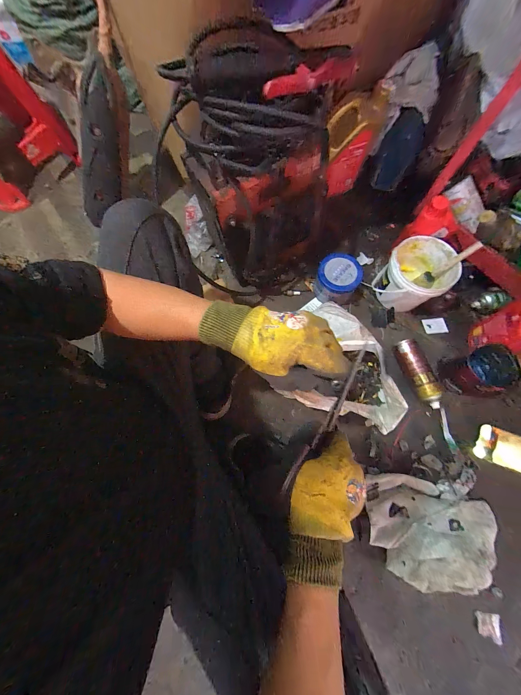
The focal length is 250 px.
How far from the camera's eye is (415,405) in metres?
0.664

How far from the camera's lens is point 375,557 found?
610 millimetres

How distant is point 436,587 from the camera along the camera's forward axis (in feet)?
1.779

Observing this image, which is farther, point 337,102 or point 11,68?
point 11,68

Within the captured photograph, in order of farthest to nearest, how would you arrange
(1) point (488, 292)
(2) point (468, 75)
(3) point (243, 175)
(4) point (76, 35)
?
(4) point (76, 35) → (1) point (488, 292) → (2) point (468, 75) → (3) point (243, 175)

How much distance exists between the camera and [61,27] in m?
0.790

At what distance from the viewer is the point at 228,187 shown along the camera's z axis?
1.695 feet

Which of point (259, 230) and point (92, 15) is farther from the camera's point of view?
point (92, 15)

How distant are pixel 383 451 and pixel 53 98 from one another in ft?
4.254

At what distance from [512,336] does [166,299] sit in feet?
2.571

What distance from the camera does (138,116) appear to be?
3.146 ft

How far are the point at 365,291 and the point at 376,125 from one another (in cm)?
43.6

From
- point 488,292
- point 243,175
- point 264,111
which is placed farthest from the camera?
point 488,292

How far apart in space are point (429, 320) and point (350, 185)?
53.3 centimetres

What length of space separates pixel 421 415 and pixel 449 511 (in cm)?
21.4

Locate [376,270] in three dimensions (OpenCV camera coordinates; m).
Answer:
(0.362, -0.242, 0.772)

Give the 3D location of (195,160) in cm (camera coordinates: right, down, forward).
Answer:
(-13.6, -39.3, 51.8)

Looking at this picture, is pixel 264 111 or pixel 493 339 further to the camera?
pixel 493 339

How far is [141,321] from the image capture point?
12.30 inches

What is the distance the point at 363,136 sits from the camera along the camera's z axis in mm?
669

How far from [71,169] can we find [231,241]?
75.0 cm

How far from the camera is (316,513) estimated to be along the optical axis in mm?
249

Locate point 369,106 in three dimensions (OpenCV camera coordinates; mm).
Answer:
(277, -613, 626)
